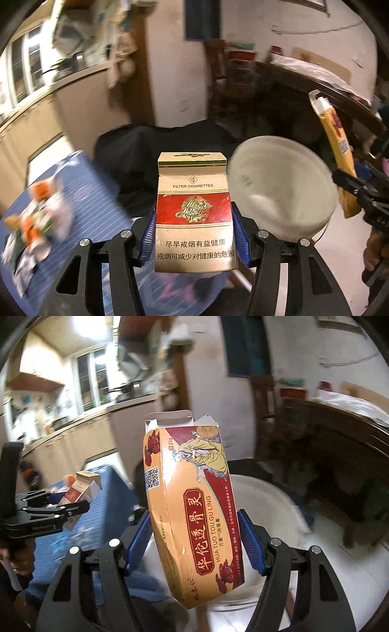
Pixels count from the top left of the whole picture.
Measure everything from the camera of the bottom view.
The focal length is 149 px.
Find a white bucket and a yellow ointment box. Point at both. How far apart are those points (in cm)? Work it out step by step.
White bucket: at (279, 510), depth ≈ 24.4 cm
Yellow ointment box: at (191, 510), depth ≈ 9.5 cm
Gap in the image plane ≈ 16.5 cm
Depth gap = 24.4 - 9.5 = 14.9 cm
Distance = √(gap in the image plane² + depth gap²) = √(16.5² + 14.9²) = 22.2 cm
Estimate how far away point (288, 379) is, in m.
1.073
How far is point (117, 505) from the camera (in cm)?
47.3
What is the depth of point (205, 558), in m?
0.088
